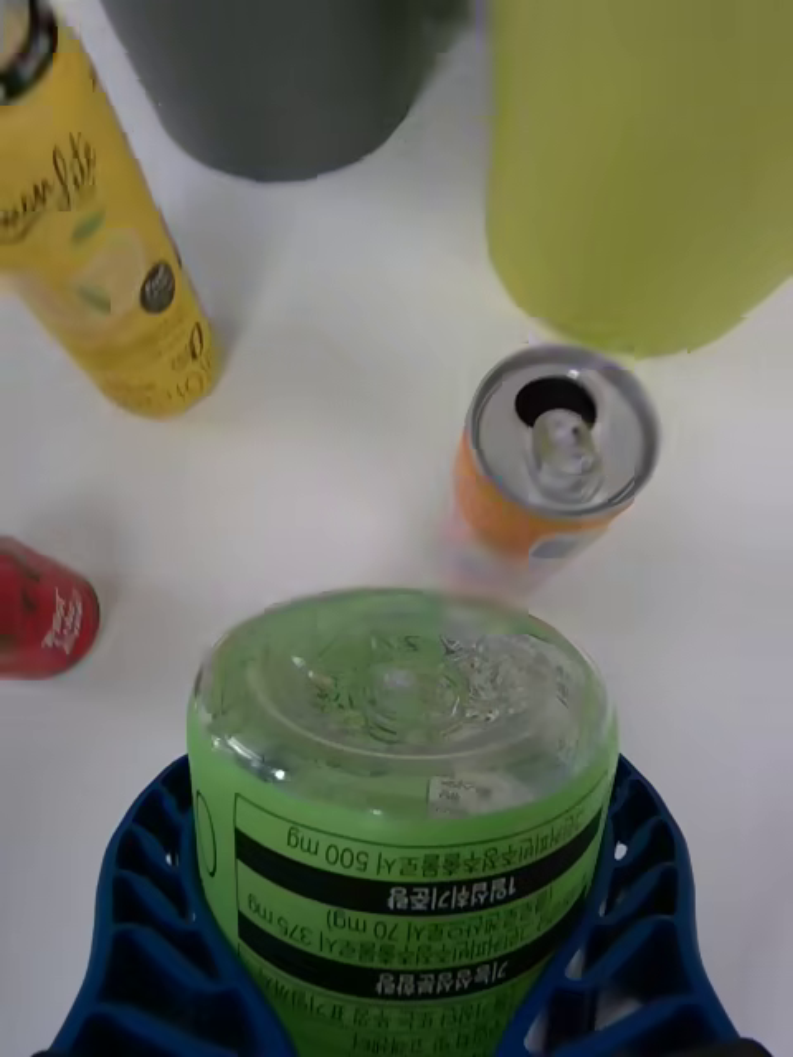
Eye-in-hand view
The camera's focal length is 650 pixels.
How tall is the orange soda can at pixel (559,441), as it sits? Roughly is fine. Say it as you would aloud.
Thirteen centimetres
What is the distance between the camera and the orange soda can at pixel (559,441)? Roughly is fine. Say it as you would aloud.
Seventeen centimetres
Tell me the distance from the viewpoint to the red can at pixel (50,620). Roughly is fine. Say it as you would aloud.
Twenty-five centimetres
